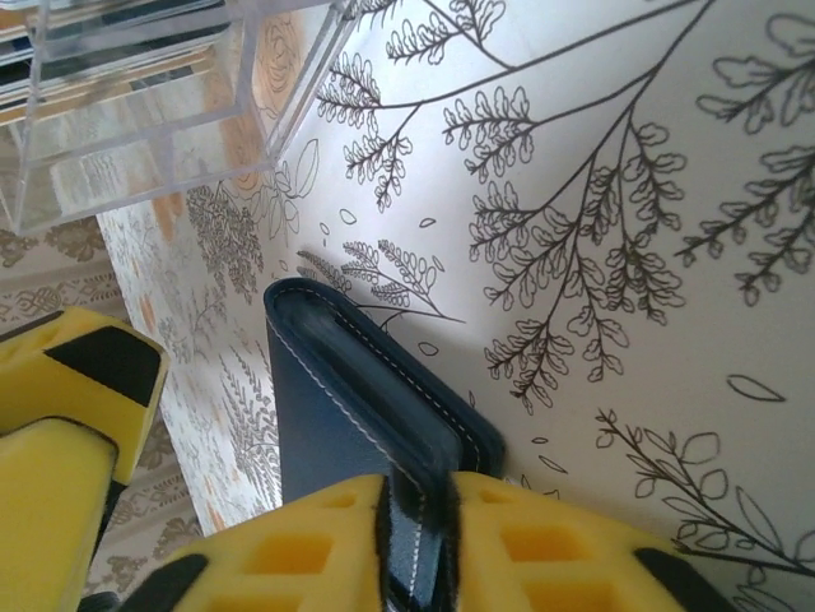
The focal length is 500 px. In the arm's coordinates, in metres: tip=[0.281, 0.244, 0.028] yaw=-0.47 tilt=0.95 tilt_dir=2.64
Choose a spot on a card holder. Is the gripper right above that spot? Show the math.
Card holder: at (363, 408)
Where the gripper would land: (417, 495)
Error right in the picture ≈ -0.018 m
Error up in the picture ≈ 0.010 m
Picture right, in the arm's axes = (cos(yaw), sin(yaw)) = (cos(-0.47), sin(-0.47)) = (0.892, -0.453)
Picture up, in the arm's axes = (-sin(yaw), cos(yaw)) = (0.453, 0.892)
Move = error right · picture right + error up · picture up = -0.018 · (0.892, -0.453) + 0.010 · (0.453, 0.892) = (-0.012, 0.017) m
Goal = tip + move = (0.281, 0.244) + (-0.012, 0.017) = (0.269, 0.261) m
Distance to move = √((-0.012)² + 0.017²) = 0.021 m
Lined up (within 0.02 m)? 0.021 ≥ 0.02, so no
